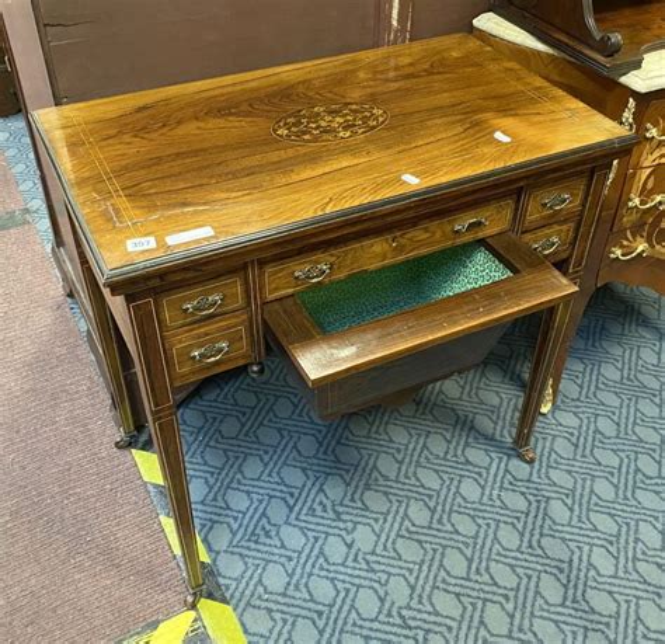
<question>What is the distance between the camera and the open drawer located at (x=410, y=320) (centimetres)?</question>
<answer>178.2 cm</answer>
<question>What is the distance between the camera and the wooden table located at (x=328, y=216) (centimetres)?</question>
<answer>171.9 cm</answer>
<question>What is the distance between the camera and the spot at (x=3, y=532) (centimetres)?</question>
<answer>214.0 cm</answer>
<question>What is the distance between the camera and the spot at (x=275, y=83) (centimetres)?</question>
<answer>201.9 cm</answer>
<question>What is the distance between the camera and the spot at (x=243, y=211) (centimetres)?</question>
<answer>172.4 cm</answer>
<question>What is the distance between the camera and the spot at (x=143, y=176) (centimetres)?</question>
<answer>178.4 cm</answer>
